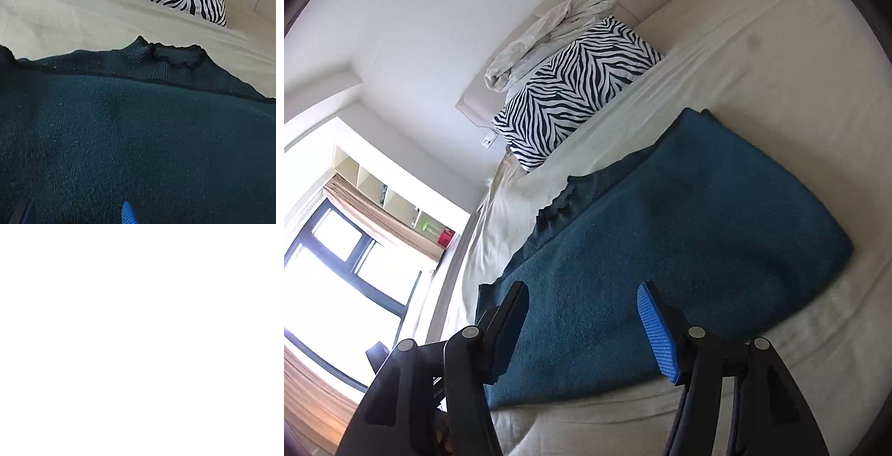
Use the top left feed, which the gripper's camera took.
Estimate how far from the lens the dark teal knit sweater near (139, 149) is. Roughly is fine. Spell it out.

one hundred seventy-seven millimetres

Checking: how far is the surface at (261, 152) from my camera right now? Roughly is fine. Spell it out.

two hundred thirty-nine millimetres

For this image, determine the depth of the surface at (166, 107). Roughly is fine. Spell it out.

two hundred twenty-seven millimetres

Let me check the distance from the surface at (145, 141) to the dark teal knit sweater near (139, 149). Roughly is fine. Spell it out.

nine millimetres

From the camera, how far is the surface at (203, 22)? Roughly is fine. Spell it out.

six hundred three millimetres

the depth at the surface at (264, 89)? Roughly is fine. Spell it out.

four hundred thirty-three millimetres

